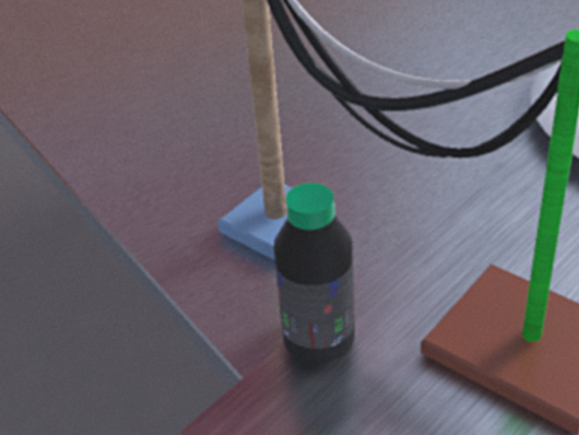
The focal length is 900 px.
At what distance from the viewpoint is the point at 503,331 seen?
61.1cm

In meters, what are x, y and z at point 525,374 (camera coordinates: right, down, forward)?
(0.152, 0.101, 0.583)

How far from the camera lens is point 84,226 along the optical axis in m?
1.882

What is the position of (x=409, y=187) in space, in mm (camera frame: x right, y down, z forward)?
(101, -25, 761)

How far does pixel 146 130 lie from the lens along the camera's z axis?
85.3 cm

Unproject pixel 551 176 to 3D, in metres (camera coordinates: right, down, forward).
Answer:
(0.149, -0.023, 0.515)

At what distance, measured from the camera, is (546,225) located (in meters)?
0.537

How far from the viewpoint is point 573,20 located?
3.140 ft

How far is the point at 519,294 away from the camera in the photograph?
637 millimetres

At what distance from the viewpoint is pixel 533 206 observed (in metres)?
0.730

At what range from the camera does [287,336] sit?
0.619 metres

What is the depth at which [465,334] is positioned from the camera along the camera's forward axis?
0.611 meters
